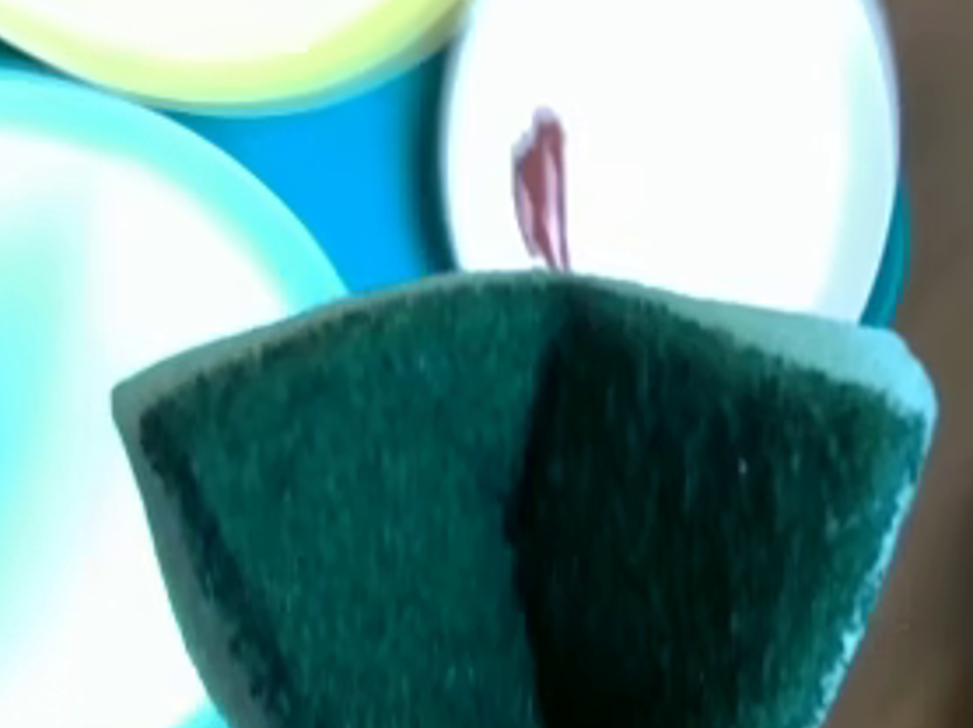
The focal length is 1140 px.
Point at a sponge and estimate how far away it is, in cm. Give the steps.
Location: (533, 600)
Endpoints: (213, 693), (922, 475)
Apparent span = √((922 - 213)² + (693 - 475)²) = 742 px
Real span ≈ 4.6 cm
Distance = focal length × real span / apparent span = 1140 × 4.6 / 742 = 7.1 cm
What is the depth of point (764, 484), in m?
0.069
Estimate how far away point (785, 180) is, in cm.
39.5
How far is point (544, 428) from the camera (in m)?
0.074
